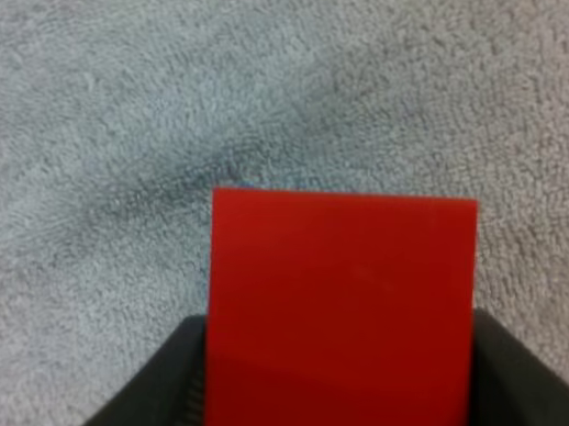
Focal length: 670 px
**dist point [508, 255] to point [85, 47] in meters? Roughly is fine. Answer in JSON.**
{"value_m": 0.14}

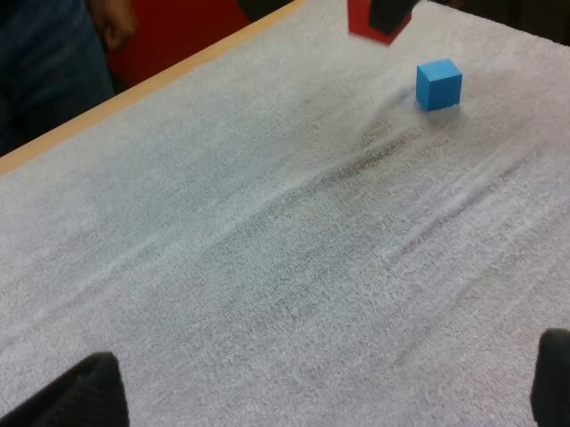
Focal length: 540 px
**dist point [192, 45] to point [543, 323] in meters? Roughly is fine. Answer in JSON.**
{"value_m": 0.95}

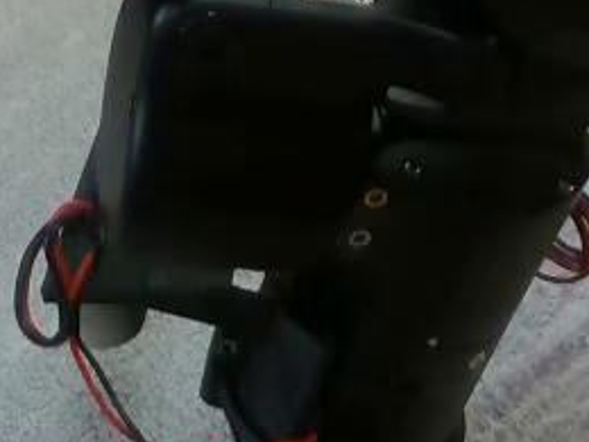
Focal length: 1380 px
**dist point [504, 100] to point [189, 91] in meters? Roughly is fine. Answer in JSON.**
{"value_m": 0.06}

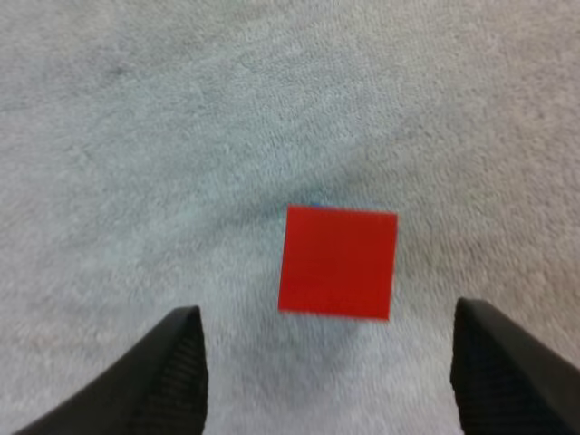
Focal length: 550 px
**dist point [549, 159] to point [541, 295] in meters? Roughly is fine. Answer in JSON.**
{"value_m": 0.07}

